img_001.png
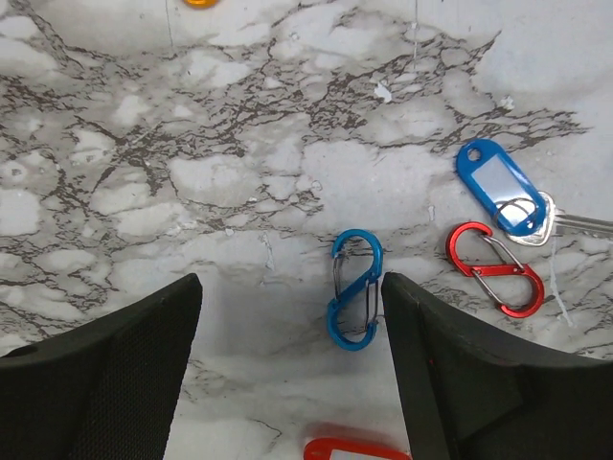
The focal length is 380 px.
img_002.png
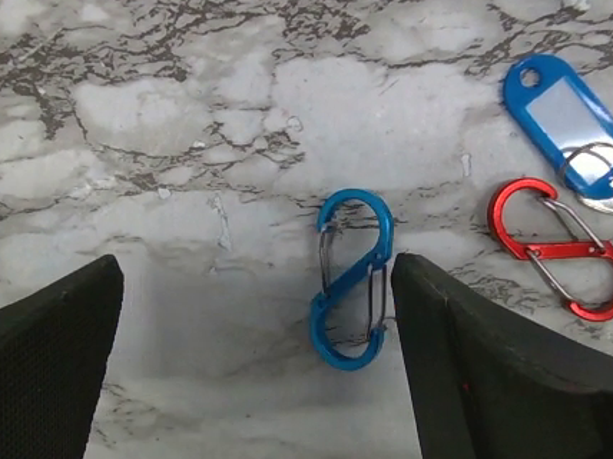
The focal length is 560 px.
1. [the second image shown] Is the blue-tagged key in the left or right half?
right
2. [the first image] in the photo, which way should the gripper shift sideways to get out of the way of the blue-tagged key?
left
